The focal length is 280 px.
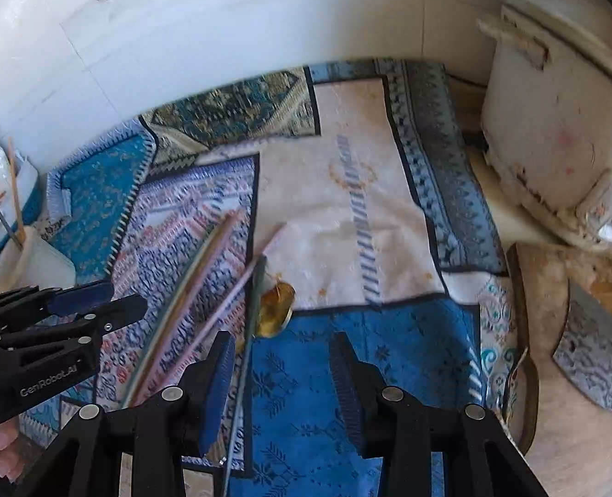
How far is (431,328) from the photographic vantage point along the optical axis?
19.8 cm

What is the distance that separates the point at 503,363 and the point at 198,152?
0.415m

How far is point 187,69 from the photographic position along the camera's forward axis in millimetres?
291

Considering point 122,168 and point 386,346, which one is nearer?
point 386,346

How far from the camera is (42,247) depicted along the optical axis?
221 millimetres

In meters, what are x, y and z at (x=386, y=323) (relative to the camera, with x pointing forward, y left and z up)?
(0.212, -0.065, -0.058)

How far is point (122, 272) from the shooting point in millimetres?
265

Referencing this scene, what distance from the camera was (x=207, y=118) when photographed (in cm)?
34.7

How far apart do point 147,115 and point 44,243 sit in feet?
0.734

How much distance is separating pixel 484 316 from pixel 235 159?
310 millimetres

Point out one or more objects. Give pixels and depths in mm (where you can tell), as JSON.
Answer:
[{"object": "wooden board", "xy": [543, 308]}, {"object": "gold spoon", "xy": [273, 309], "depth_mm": 218}, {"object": "cup", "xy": [34, 265], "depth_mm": 204}, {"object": "blue cloth", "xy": [332, 403]}]

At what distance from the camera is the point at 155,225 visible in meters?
0.294

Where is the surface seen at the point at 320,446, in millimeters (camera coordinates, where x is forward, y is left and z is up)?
(170, -14, -144)

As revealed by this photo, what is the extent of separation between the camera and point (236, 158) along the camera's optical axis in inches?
12.71

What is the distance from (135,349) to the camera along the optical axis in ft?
0.725

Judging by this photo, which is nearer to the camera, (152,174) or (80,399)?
(80,399)

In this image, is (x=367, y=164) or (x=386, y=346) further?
(x=367, y=164)

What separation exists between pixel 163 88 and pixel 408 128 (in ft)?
1.059
